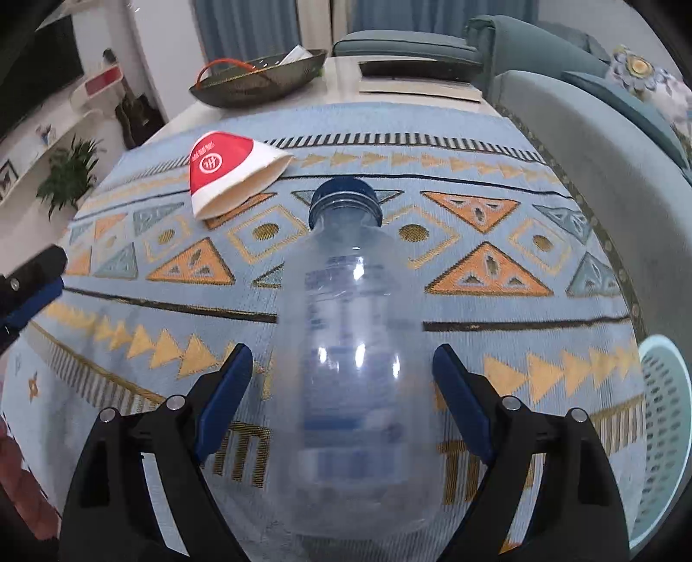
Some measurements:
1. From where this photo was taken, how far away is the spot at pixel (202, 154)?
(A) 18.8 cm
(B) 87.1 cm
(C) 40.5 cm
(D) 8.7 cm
(A)
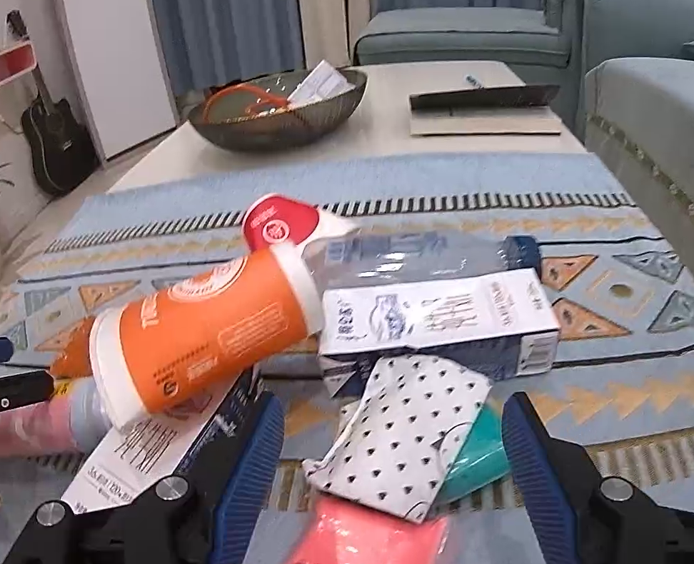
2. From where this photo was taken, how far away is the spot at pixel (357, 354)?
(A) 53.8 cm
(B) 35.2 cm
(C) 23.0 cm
(C)
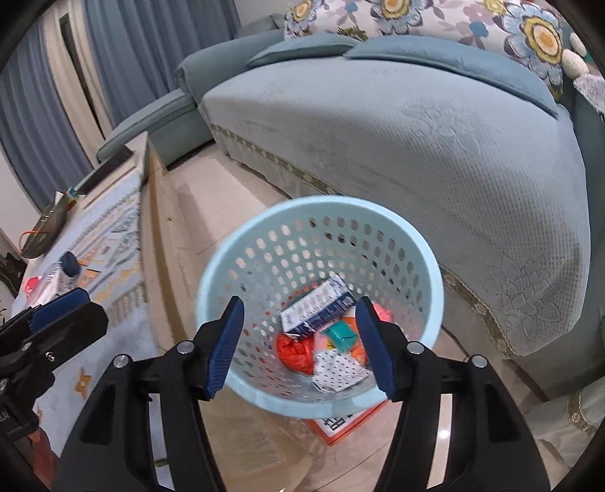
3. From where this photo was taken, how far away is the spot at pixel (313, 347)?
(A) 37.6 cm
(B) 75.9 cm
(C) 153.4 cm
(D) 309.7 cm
(A)
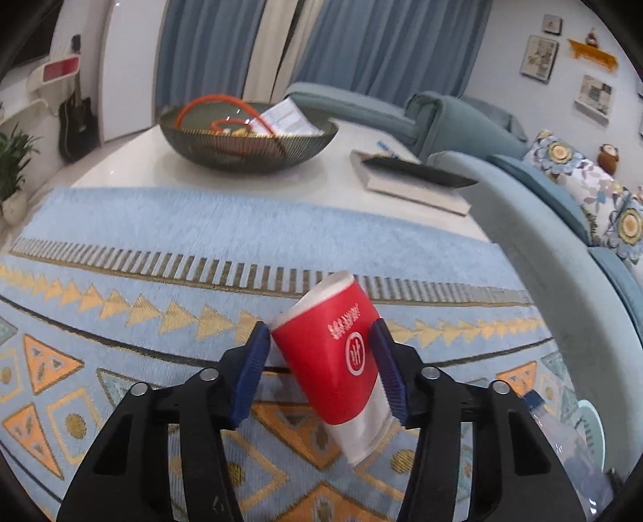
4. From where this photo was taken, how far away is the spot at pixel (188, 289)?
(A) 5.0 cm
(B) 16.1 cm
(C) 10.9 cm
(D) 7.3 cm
(B)
